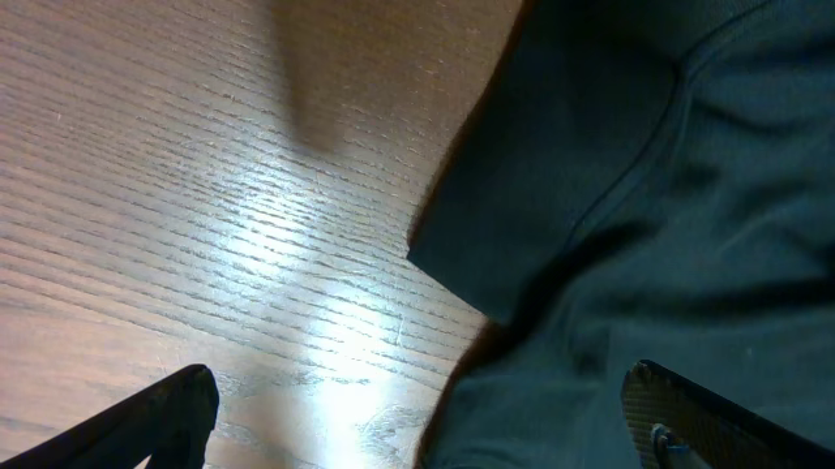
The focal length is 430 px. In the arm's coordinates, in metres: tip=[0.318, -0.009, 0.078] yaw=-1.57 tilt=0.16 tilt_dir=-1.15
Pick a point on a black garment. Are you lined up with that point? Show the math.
Black garment: at (628, 228)
Going straight down, the gripper lands at: (388, 233)
Error right in the image: about 0.108 m
Error up in the image: about 0.000 m
Image right, in the arm's axes = (cos(yaw), sin(yaw)) = (cos(-1.57), sin(-1.57)) = (0.001, -1.000)
Image up, in the arm's axes = (-sin(yaw), cos(yaw)) = (1.000, 0.001)
Move = error right * image right + error up * image up = 0.108 * (0.001, -1.000) + 0.000 * (1.000, 0.001) = (0.000, -0.108) m
New position = tip + move = (0.318, -0.009) + (0.000, -0.108) = (0.318, -0.117) m
Distance to move = sqrt(0.000^2 + (-0.108)^2) = 0.108 m
Lined up (within 0.02 m)? 0.108 >= 0.02, so no
